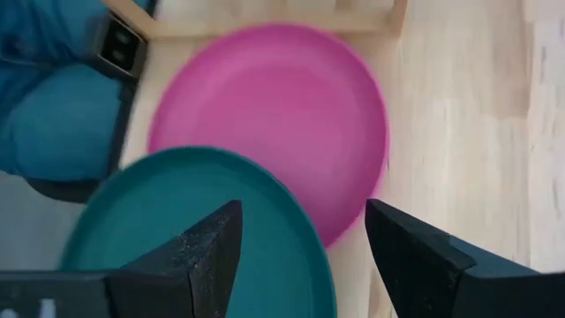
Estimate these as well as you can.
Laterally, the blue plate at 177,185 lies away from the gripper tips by 0.085 meters to the left.
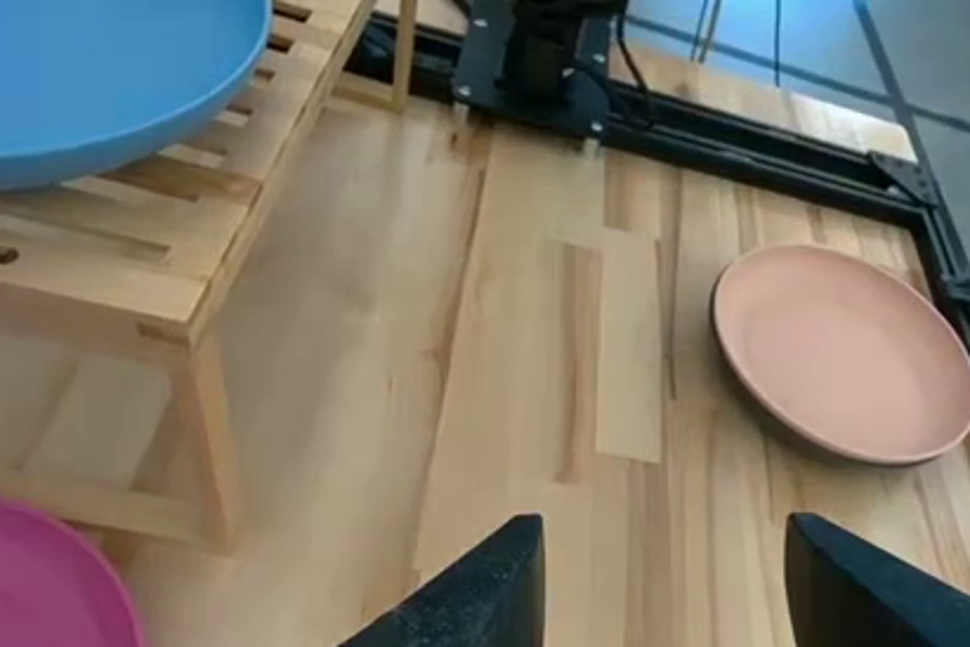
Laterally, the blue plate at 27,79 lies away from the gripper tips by 0.208 meters to the left.
